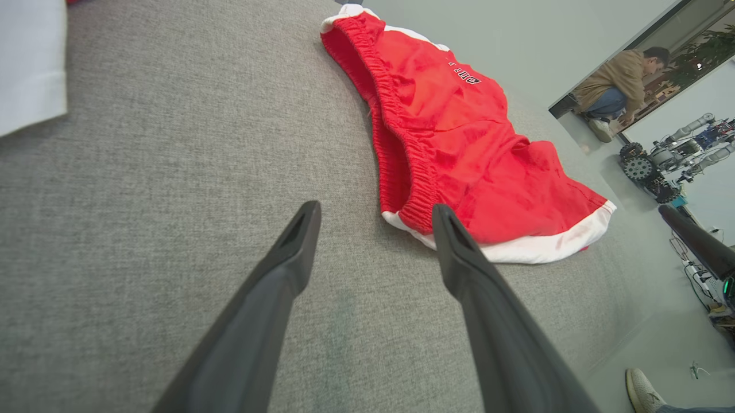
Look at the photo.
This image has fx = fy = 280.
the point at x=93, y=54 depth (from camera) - 133mm
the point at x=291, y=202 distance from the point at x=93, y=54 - 124mm
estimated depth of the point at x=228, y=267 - 121mm
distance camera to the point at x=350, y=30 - 210mm
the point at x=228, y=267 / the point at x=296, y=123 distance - 97mm
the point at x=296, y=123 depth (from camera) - 177mm
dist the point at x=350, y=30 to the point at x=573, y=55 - 1077mm
